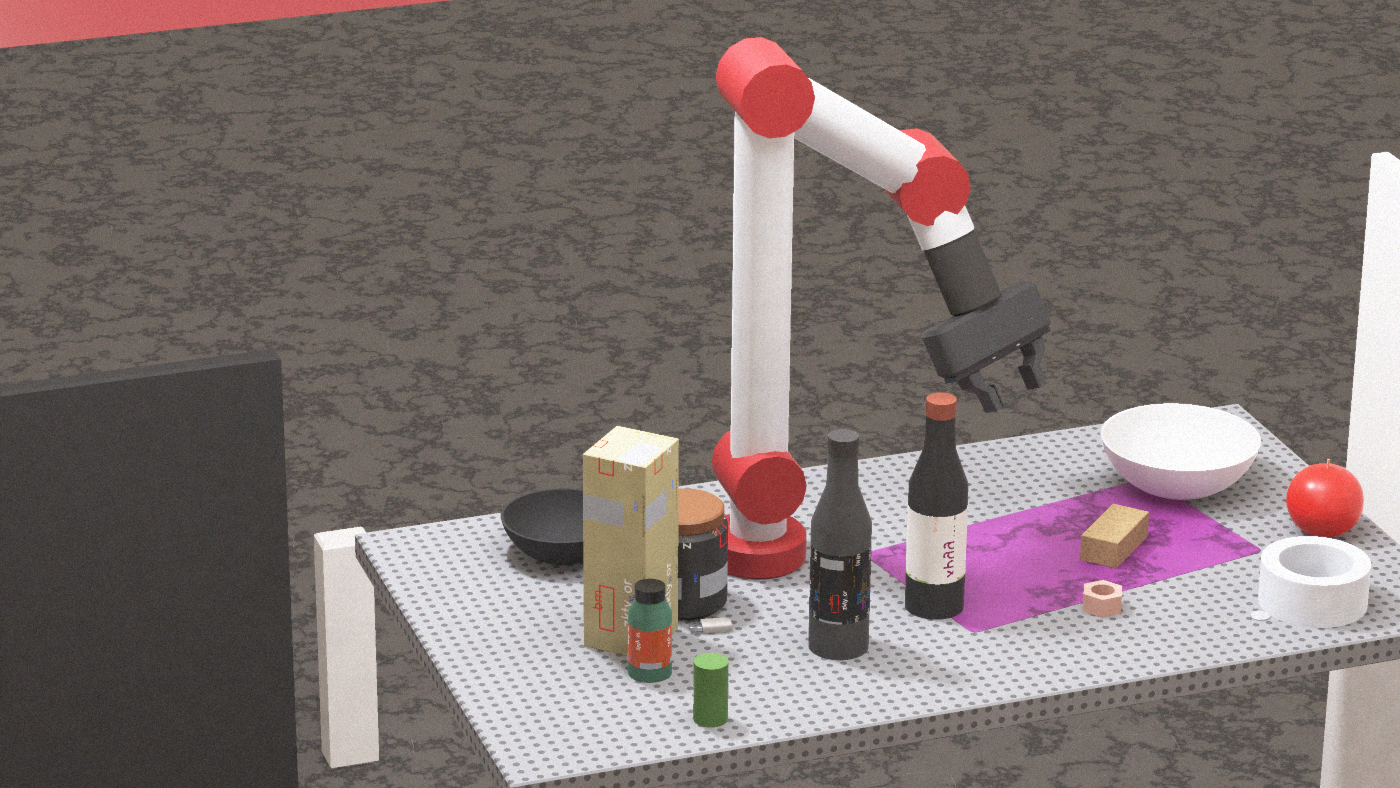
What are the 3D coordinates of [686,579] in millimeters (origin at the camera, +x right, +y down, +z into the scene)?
(-14, 186, 3968)

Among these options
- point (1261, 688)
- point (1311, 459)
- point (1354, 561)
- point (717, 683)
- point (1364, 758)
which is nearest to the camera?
point (717, 683)

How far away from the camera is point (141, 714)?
5319mm

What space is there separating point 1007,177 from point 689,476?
1.476m

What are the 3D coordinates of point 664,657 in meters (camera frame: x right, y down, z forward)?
(-0.035, 0.257, 3.868)

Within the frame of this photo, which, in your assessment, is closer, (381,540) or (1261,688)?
(381,540)

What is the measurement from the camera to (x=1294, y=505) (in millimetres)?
4152

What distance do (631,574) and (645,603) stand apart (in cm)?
4.8

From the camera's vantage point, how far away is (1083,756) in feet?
18.361

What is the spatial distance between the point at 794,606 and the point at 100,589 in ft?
4.900

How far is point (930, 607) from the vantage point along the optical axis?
3.993 metres

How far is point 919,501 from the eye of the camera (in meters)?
3.952

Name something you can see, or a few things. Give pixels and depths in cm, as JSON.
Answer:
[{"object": "cylinder", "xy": [710, 690], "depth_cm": 377.7}, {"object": "bowl", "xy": [1180, 449], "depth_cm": 433.5}]

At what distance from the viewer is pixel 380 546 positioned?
4.141 m

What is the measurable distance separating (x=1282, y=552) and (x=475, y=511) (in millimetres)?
2451

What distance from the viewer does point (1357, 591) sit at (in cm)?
398.8

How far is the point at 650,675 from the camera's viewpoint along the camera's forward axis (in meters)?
3.870

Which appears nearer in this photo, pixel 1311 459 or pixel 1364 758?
pixel 1364 758
